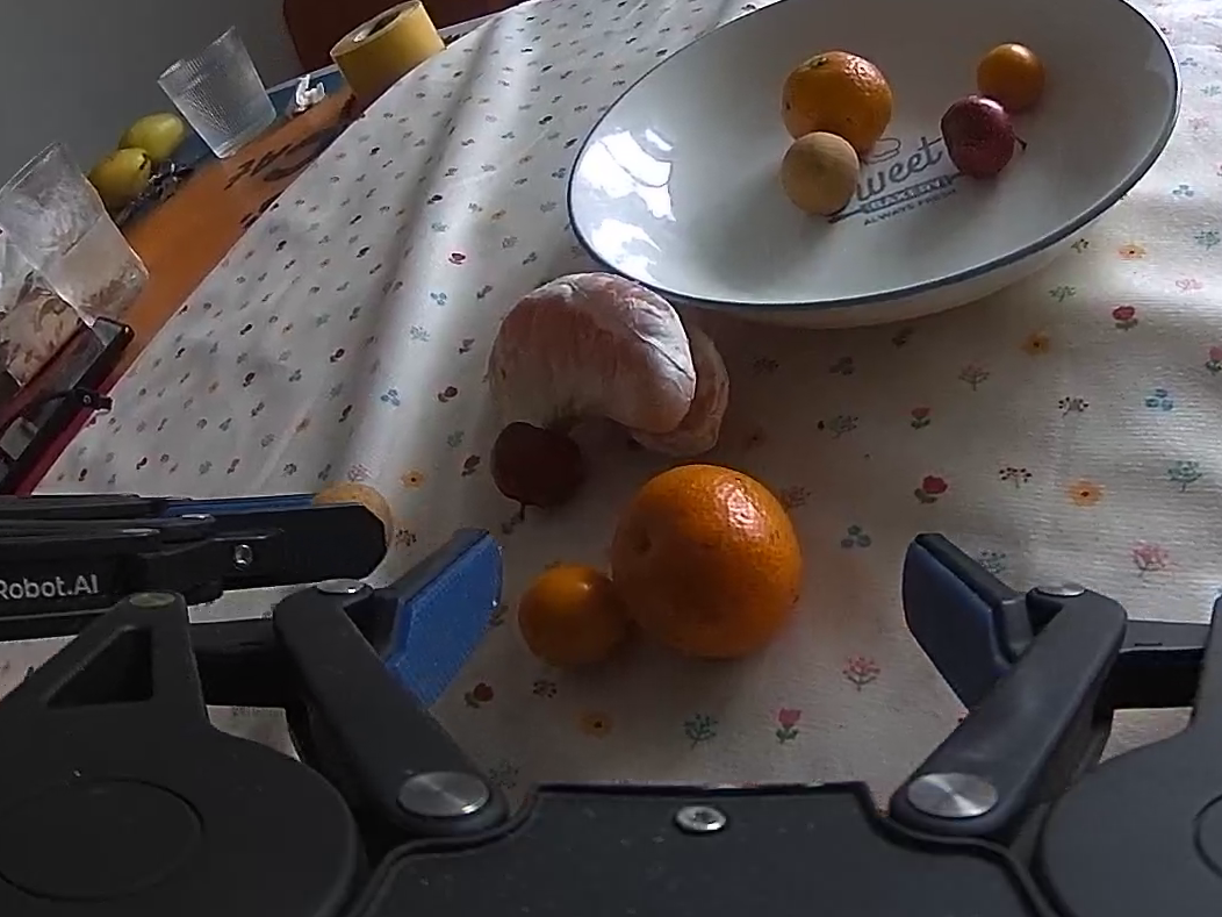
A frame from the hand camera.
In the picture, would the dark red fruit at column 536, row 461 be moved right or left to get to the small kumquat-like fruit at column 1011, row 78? Right.
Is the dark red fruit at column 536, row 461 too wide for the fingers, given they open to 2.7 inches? No.
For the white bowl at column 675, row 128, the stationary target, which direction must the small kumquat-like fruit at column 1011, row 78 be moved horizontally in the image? Left.
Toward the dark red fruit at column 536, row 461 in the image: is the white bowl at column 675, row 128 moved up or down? Down.
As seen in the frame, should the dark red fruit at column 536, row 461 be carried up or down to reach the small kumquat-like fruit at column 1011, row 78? Up.
